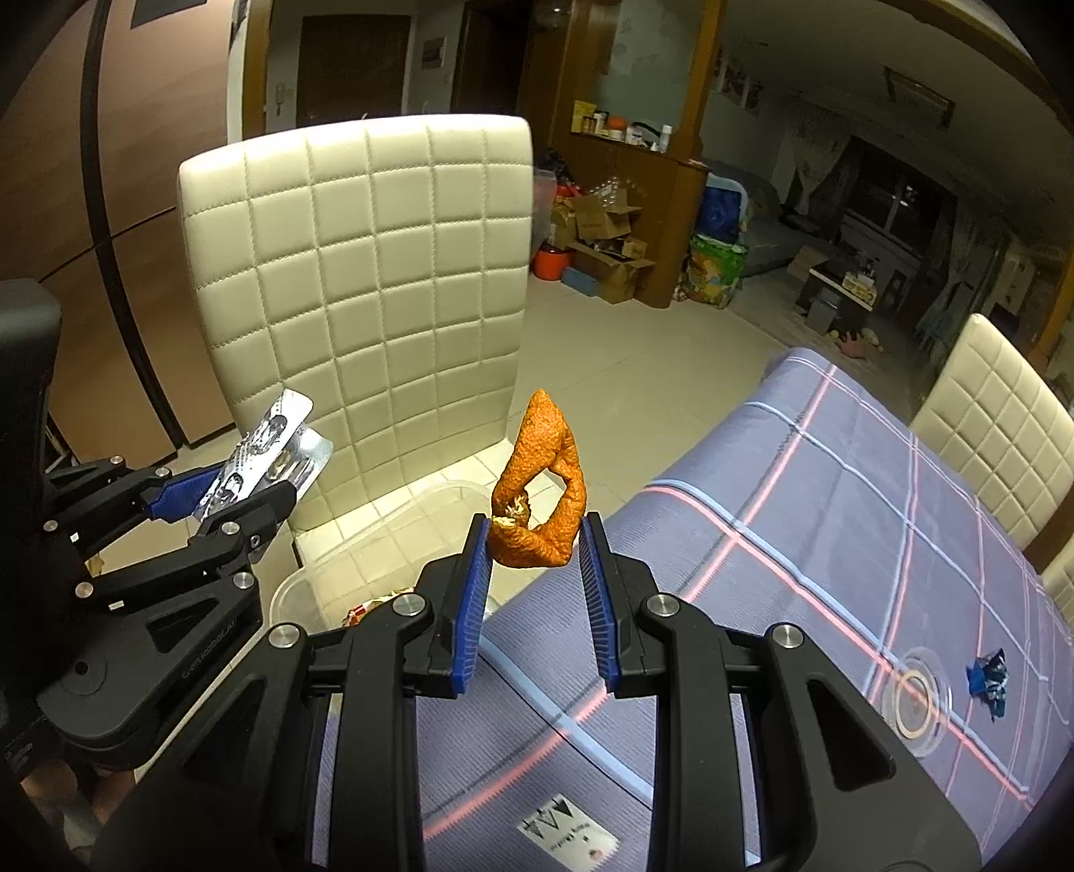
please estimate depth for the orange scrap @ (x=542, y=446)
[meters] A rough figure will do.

0.12

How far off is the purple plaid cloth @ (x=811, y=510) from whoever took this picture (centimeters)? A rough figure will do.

27

